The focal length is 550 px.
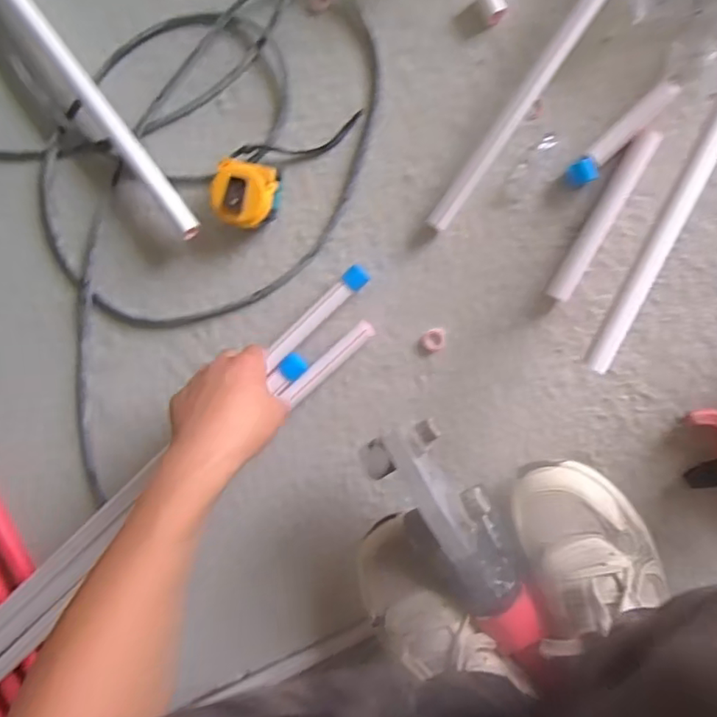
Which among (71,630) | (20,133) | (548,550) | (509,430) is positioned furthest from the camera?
(20,133)

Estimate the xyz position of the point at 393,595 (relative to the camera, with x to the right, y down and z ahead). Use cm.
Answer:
(3.6, 22.2, 53.9)

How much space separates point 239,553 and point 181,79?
0.515 meters

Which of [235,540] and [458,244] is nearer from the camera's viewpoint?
[458,244]

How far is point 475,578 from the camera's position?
1.589ft

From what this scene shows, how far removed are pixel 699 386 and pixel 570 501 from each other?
170mm

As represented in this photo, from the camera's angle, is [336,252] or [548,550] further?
[336,252]

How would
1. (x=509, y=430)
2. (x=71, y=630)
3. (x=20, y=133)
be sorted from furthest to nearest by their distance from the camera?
(x=20, y=133) > (x=509, y=430) > (x=71, y=630)

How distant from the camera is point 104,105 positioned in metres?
0.586

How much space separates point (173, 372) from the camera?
25.01 inches

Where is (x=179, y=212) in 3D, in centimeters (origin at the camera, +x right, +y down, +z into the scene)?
(-18.1, -15.1, 57.2)

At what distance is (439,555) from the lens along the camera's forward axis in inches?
19.71

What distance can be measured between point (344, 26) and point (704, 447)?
21.26 inches

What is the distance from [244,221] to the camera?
55.3 cm

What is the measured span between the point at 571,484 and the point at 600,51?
41.2cm

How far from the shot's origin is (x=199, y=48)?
1.877ft

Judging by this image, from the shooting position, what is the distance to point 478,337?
550mm

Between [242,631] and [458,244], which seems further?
[242,631]

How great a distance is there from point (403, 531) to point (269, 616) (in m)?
0.230

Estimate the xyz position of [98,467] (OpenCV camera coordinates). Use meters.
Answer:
(-0.289, 0.120, 0.662)

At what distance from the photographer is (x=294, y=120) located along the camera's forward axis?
56.7 cm

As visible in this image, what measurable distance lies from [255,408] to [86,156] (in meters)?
0.369

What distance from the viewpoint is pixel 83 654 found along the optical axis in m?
0.372
